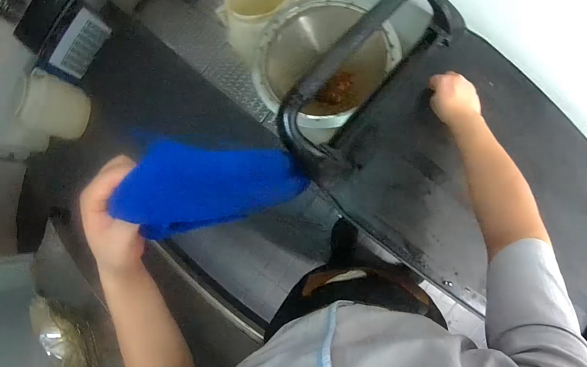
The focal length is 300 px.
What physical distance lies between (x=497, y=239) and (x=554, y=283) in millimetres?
113

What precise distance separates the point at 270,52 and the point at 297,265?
1.008m

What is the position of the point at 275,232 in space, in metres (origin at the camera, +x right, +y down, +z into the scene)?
(-0.086, 0.224, 1.370)

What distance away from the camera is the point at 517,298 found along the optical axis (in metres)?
0.221

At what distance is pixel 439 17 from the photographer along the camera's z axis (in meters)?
0.509

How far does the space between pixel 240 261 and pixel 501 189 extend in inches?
51.67

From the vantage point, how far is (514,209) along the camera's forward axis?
0.997 ft

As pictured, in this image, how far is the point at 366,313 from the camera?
13.48 inches

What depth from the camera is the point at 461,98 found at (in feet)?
1.380

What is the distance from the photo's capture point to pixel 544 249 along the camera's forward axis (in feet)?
0.802

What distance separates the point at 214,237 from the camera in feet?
4.695

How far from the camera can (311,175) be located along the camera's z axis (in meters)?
0.577

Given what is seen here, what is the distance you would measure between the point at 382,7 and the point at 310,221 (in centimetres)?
106.1

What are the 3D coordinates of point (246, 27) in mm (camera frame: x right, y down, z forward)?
(-172, -479, 856)

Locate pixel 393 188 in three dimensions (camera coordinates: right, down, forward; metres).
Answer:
(0.192, 0.012, 0.557)

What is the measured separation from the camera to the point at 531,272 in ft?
0.756
